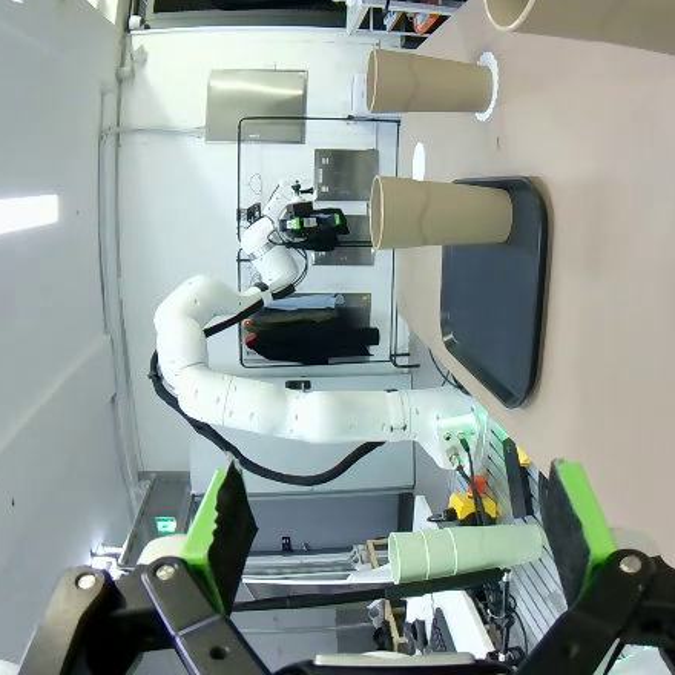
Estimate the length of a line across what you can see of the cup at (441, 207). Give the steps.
Real size ~ 7.0 cm
Opposite edges: (441, 183), (441, 244)
Size in pixels = 244 - 183 = 61 px
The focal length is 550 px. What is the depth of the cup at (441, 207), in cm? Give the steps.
Distance = focal length * real size / size in pixels = 550 * 7.0 / 61 = 63.1 cm
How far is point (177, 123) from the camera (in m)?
3.940
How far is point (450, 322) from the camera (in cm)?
87.9
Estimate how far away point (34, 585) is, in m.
2.309
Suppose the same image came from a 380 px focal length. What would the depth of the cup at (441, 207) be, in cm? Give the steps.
Distance = focal length * real size / size in pixels = 380 * 7.0 / 61 = 43.6 cm
